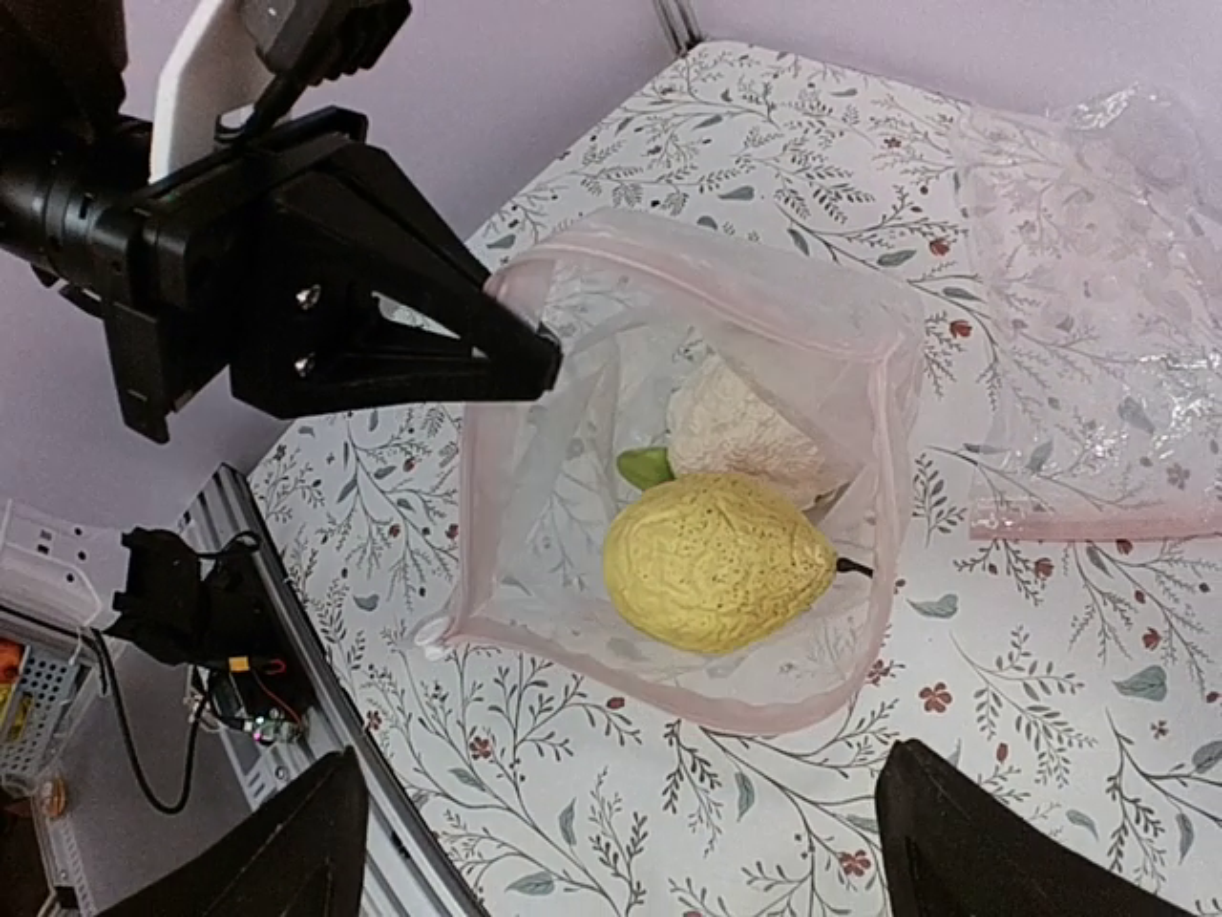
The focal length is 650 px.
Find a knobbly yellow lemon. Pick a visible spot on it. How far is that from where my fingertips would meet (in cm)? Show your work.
Where the fingertips would meet: pixel (622, 788), depth ~ 9.3 cm
Knobbly yellow lemon: pixel (711, 562), depth ~ 21.1 cm
Forward = object depth - fingertip depth = 21.1 - 9.3 = 11.8 cm
Right of the fingertips ~ 3.1 cm
Down from the fingertips ~ -1.7 cm
Total distance = sqrt(forward**2 + right**2 + down**2) = sqrt(11.8**2 + 3.1**2 + (-1.7)**2) = 12.3 cm
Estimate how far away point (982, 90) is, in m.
0.454
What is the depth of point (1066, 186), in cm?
38.9
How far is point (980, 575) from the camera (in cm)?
31.4
